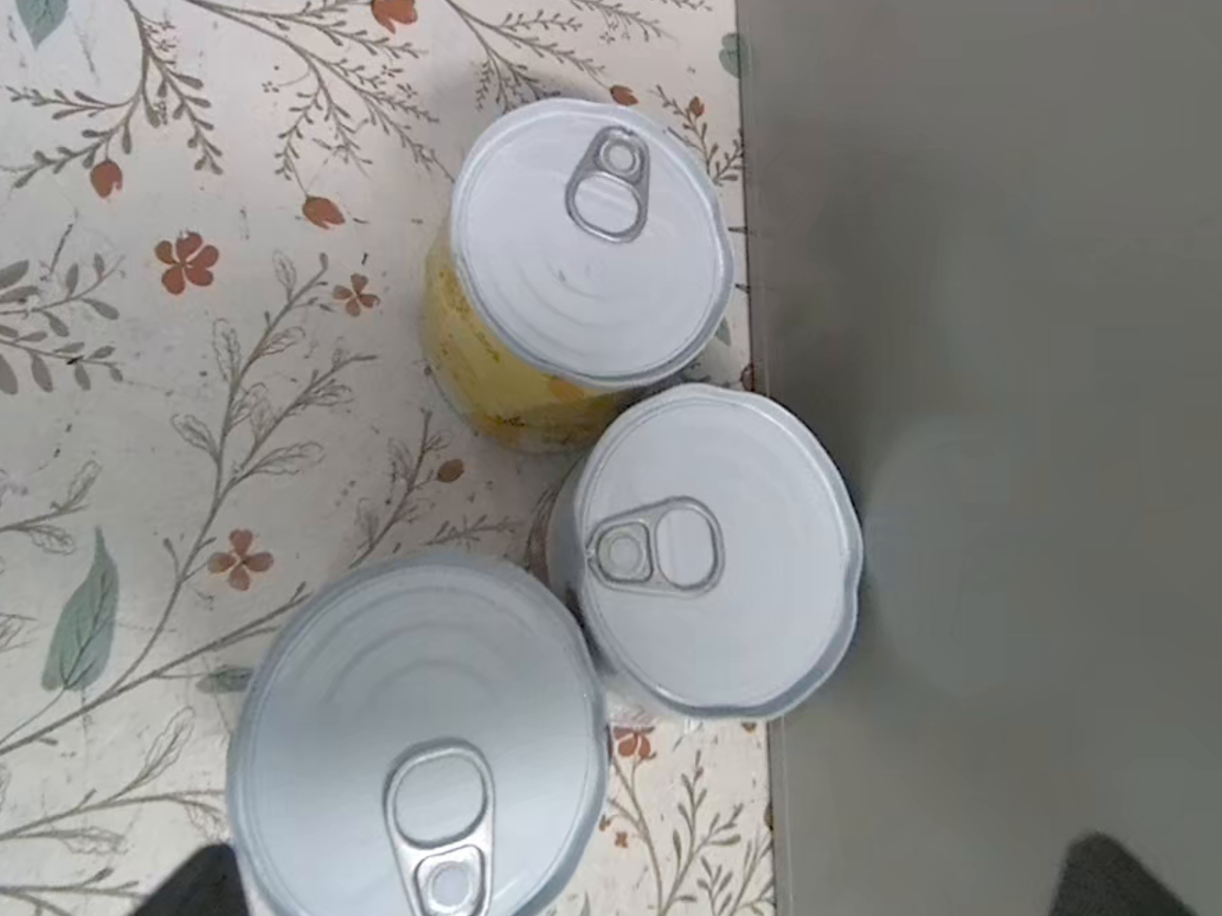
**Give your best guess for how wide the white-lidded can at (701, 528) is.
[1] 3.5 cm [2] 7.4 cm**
2

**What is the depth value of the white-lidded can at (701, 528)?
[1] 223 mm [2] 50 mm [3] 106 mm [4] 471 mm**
1

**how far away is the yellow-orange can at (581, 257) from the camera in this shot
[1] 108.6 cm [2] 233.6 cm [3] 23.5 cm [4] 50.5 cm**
3

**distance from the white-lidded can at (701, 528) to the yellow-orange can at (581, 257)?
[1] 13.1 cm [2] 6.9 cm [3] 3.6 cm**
2

